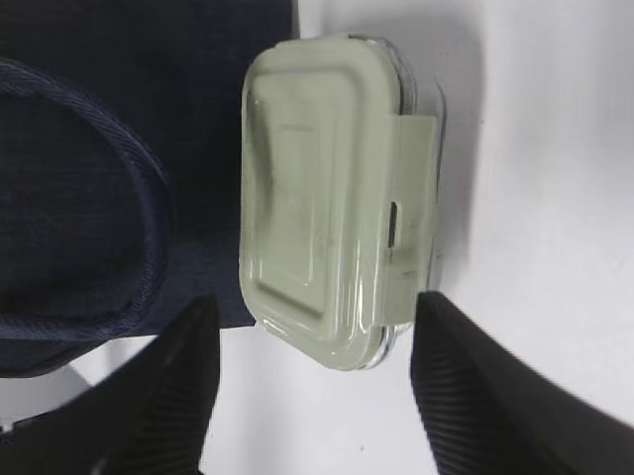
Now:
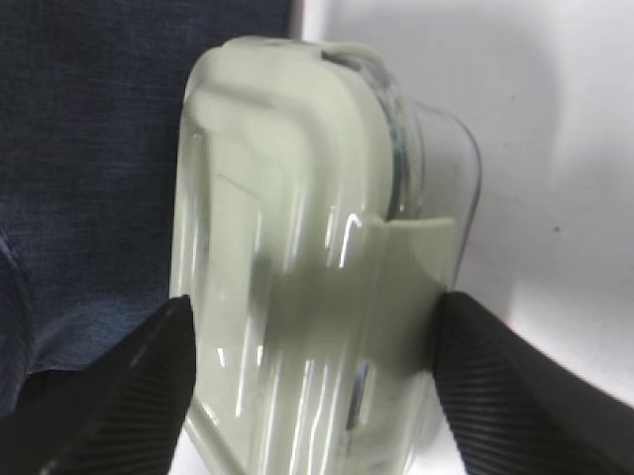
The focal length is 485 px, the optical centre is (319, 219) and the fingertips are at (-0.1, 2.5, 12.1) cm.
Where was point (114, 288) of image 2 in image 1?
[195, 233]
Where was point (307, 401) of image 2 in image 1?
[362, 231]
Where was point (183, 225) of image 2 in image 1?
[250, 171]
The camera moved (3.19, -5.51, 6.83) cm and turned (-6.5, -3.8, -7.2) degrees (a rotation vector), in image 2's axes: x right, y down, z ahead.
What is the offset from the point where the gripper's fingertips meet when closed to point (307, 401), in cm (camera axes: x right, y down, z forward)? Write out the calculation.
Match in image 1: (362, 231)
Lens distortion: small
Without the rotation = (362, 231) rotated by (6.5, 3.8, 7.2) degrees = (396, 183)
Parallax in y = 183 − 401 = -218 px
Pixels from centre = 183 − 219 = -36 px
Depth = (focal length × move down − pixels from centre × move ahead) ÷ parallax = (485 × (-5.51) − (-36) × 6.83) ÷ (-218) = (-2672.35 − (-245.88)) ÷ (-218) = -2426.47 ÷ (-218) = 11.1 cm
Right of the camera = (x − centre x) × depth ÷ focal length = (307 − 319) × 11.1 ÷ 485 = -0.3 cm
Down from the camera = (y − centre y) × depth ÷ focal length = (401 − 219) × 11.1 ÷ 485 = 4.2 cm
Offset = (right, down, depth) − fingertips = (-0.3, 4.2, 11.1) − (-0.1, 2.5, 12.1) = (-0.2, 1.7, -1.0) cm
Is that point where the fingertips would close? maybe
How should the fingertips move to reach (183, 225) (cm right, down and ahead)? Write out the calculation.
Match in image 1: (250, 171)
Lens distortion: small
Without the rotation = (250, 171) rotated by (6.5, 3.8, 7.2) degrees = (292, 109)
Parallax in y = 109 − 225 = -116 px
Pixels from centre = 109 − 219 = -110 px
Depth = (focal length × move down − pixels from centre × move ahead) ÷ parallax = (485 × (-5.51) − (-110) × 6.83) ÷ (-116) = (-2672.35 − (-751.3)) ÷ (-116) = -1921.05 ÷ (-116) = 16.6 cm
Right of the camera = (x − centre x) × depth ÷ focal length = (183 − 319) × 16.6 ÷ 485 = -4.7 cm
Down from the camera = (y − centre y) × depth ÷ focal length = (225 − 219) × 16.6 ÷ 485 = 0.2 cm
Offset = (right, down, depth) − fingertips = (-4.7, 0.2, 16.6) − (-0.1, 2.5, 12.1) = (-4.6, -2.3, 4.5) cm
Is that point where the fingertips would close? no
